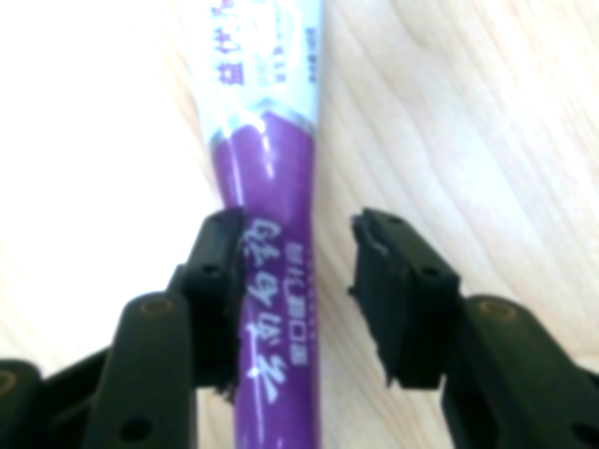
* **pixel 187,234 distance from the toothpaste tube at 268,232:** 37 mm.
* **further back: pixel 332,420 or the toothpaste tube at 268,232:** Pixel 332,420.
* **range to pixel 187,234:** 137 mm.
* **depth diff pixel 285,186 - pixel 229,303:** 42 mm.
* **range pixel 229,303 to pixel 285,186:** 50 mm.
